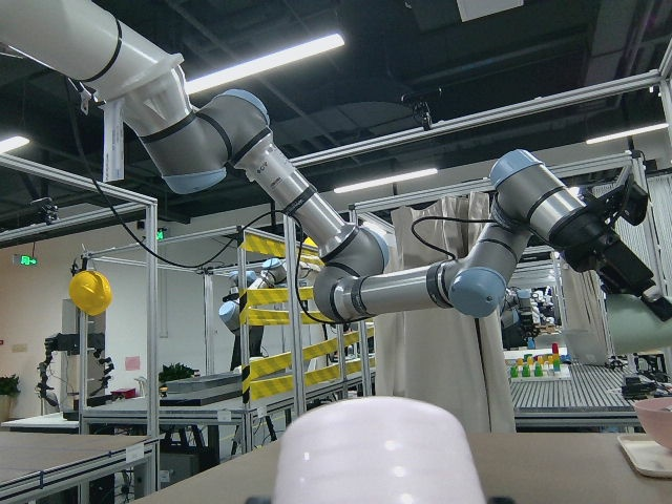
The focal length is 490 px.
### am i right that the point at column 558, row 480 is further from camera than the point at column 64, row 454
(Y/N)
N

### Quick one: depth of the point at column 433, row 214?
approx. 212.3 centimeters

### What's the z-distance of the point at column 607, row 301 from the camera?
approx. 68.5 centimeters

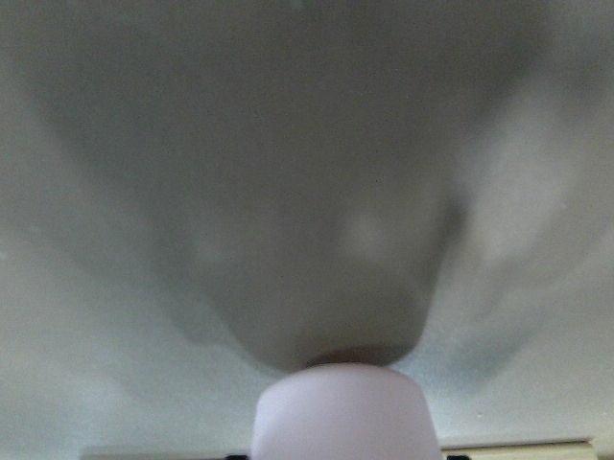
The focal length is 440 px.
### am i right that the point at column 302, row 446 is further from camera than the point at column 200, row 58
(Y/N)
Y

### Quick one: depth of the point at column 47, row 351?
approx. 15.1 centimeters

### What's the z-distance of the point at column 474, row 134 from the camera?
approx. 8.0 centimeters

